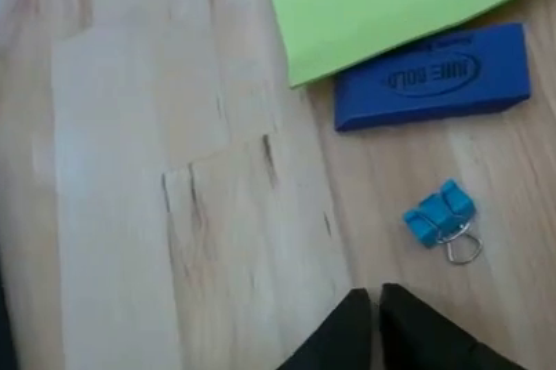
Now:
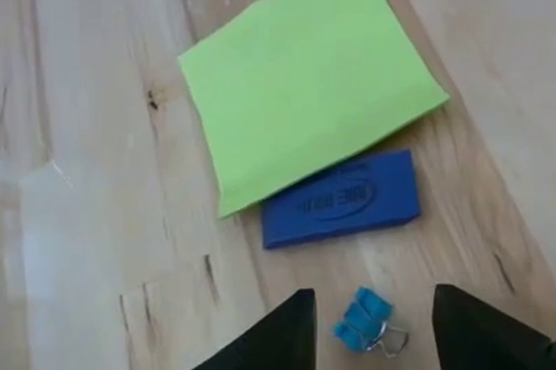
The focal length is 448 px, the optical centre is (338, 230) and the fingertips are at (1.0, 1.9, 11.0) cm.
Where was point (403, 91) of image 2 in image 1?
out of view
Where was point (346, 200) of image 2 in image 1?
[442, 76]
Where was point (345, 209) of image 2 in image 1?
[440, 86]
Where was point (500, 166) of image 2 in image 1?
out of view
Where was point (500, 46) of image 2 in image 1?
out of view
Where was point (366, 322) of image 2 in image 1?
[445, 216]
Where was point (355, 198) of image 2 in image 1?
[453, 74]
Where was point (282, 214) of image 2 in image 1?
[362, 88]
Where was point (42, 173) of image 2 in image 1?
[78, 39]
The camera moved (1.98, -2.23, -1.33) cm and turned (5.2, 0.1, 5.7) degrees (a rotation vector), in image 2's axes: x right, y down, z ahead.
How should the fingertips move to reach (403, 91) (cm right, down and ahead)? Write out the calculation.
Match in image 1: out of view, so can't triangulate
Estimated depth ~ 13.1 cm
Right of the camera = (x - centre x) * depth / focal length = (403 - 338) * 13.1 / 448 = 1.9 cm
Down from the camera = (y - centre y) * depth / focal length = (91 - 230) * 13.1 / 448 = -4.1 cm
From the fingertips = (right, down, depth) - fingertips = (1.9, -4.1, 13.1) - (1.0, 1.9, 11.0) = (0.9, -6.0, 2.1) cm
Would the fingertips close on that exact spot? no
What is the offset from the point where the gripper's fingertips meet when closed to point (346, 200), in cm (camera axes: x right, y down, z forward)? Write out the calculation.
Match in image 1: (442, 76)
Lens distortion: small
Corrected for the turn = (442, 76) rotated by (-5.2, -0.1, -5.7) degrees = (425, 111)
Parallax in y = 111 - 200 = -89 px
Pixels from centre = 111 - 230 = -119 px
Depth = (focal length * move down - pixels from centre * move ahead) / parallax = (448 * (-2.23) - (-119) * (-1.33)) / (-89) = (-999.04 - 158.27) / (-89) = -1157.31 / (-89) = 13.0 cm
Right of the camera = (x - centre x) * depth / focal length = (346 - 338) * 13.0 / 448 = 0.2 cm
Down from the camera = (y - centre y) * depth / focal length = (200 - 230) * 13.0 / 448 = -0.9 cm
From the fingertips = (right, down, depth) - fingertips = (0.2, -0.9, 13.0) - (1.0, 1.9, 11.0) = (-0.8, -2.8, 2.0) cm
Would the fingertips close on that exact spot? no
